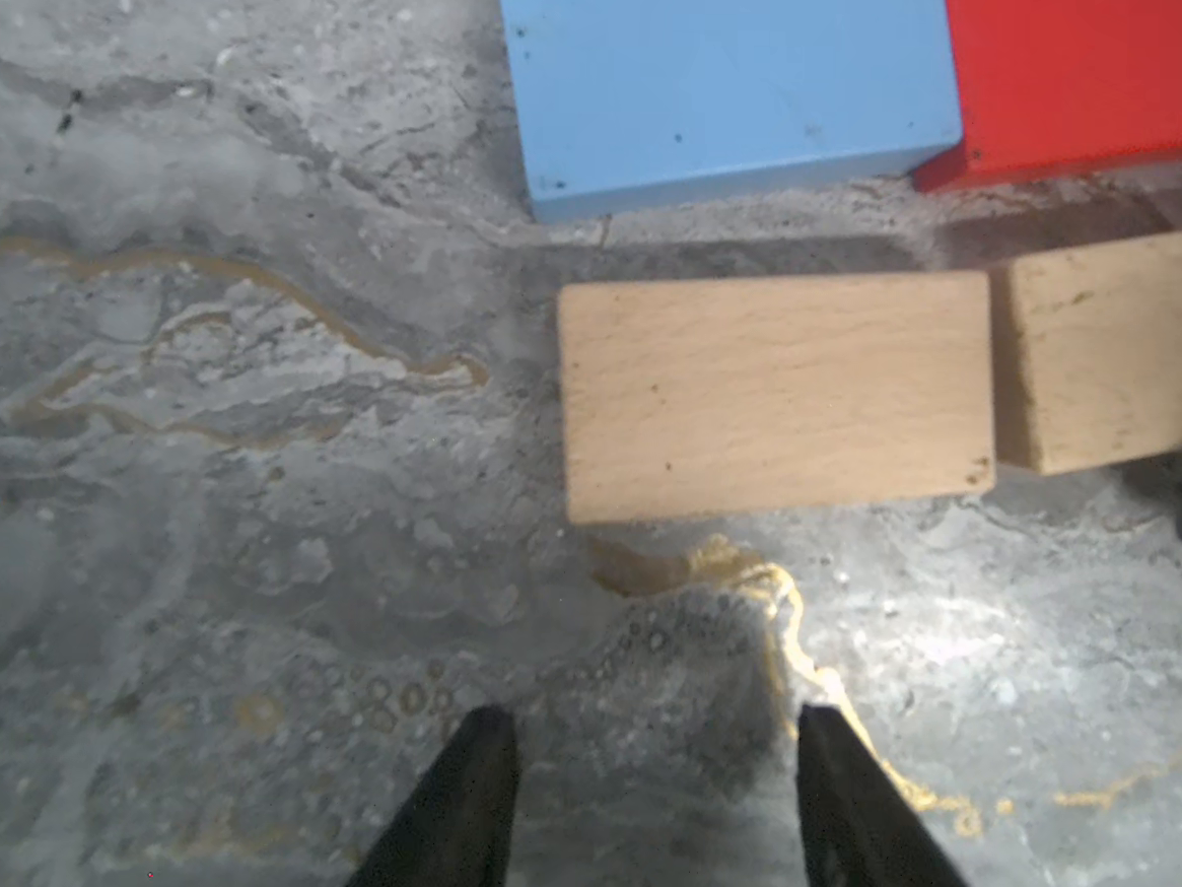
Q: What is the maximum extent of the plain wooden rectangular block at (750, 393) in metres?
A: I make the plain wooden rectangular block at (750, 393) about 0.058m.
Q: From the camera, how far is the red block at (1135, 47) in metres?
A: 0.096m from the camera.
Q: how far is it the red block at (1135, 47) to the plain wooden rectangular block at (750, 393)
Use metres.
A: That's roughly 0.072m.
